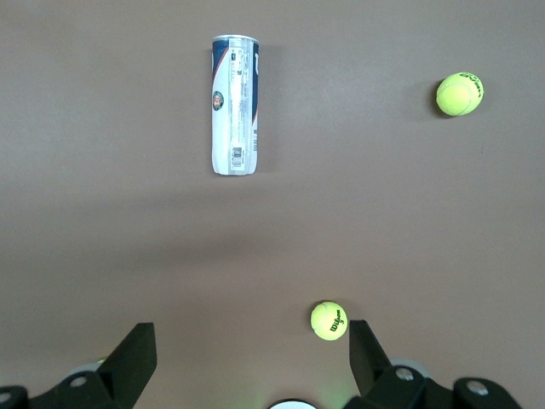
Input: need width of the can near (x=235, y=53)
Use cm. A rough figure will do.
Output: 7 cm wide.
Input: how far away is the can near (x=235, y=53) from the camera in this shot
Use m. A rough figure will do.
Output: Estimated at 0.49 m.
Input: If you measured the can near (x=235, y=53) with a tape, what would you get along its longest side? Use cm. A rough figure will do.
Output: Maybe 21 cm.
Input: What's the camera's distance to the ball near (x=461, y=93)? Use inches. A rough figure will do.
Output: I'd estimate 20 in.
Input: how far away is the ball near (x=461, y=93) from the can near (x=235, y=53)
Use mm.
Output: They're about 354 mm apart.
